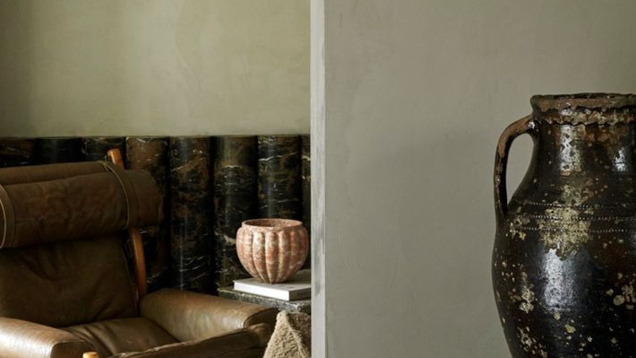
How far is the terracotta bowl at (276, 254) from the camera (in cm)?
393.4
